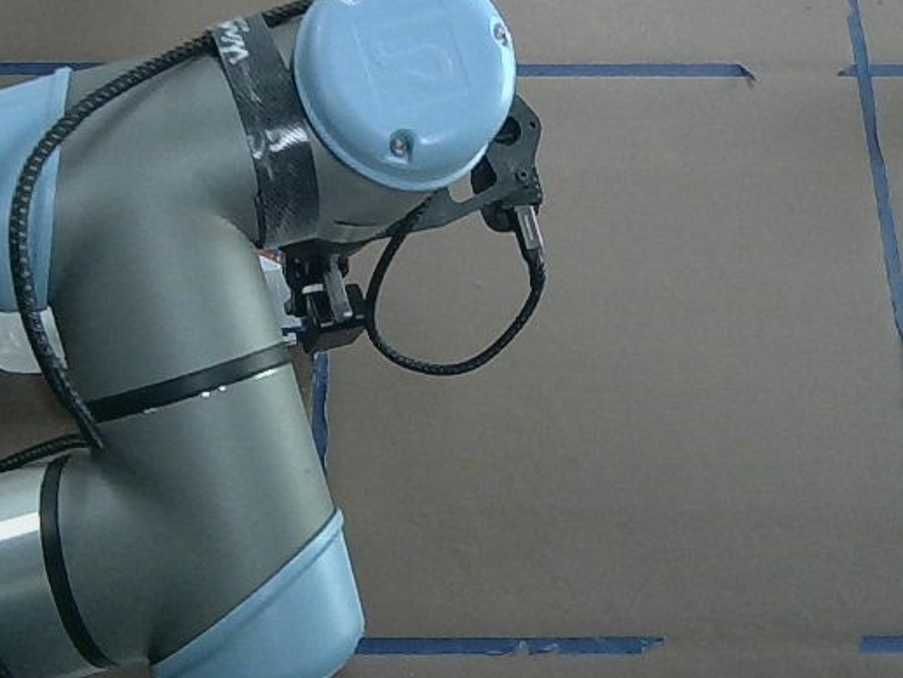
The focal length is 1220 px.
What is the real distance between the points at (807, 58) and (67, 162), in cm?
67.3
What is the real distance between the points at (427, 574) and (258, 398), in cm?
41.0
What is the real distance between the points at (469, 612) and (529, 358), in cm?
17.0
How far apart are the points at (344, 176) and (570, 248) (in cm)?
45.7
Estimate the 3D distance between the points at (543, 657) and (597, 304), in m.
0.23
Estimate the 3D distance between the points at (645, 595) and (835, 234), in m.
0.29
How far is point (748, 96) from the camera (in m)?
0.89
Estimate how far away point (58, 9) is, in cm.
91.7
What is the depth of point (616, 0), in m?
0.92
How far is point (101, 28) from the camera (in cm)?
90.5
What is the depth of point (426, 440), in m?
0.80
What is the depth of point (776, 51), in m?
0.90
